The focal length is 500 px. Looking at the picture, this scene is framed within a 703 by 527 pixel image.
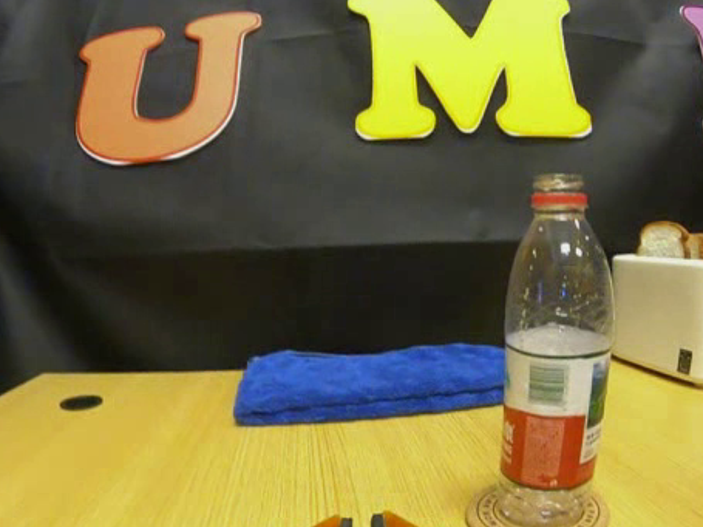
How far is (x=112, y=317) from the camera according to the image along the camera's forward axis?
2.139 feet

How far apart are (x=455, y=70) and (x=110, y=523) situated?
0.712m

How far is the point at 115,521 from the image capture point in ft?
0.813

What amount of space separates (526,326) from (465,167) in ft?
1.499

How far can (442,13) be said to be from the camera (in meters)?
0.659

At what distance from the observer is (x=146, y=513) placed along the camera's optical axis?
0.262 metres

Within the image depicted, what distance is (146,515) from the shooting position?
0.260 m

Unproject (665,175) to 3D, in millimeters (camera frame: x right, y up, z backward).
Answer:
(466, 164, -626)

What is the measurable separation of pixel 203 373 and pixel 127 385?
10.8 centimetres

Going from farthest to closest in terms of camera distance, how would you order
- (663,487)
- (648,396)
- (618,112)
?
(618,112) → (648,396) → (663,487)

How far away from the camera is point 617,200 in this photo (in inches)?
24.74

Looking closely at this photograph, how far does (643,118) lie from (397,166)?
0.390m

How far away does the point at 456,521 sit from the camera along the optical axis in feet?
0.835

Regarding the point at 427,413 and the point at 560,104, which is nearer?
the point at 427,413

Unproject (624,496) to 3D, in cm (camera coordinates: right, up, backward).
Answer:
(17.8, -16.7, -25.0)

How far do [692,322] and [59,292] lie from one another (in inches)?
33.19

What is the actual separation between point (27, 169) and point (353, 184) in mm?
520

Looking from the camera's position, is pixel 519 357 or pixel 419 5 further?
pixel 419 5

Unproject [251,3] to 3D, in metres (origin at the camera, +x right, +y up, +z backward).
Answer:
(-0.165, 0.489, -0.699)

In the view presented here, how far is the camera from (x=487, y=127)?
0.648m

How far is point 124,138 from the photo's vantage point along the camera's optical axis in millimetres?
666

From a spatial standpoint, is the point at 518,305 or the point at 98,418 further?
the point at 98,418

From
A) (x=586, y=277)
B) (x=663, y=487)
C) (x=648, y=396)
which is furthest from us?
(x=648, y=396)
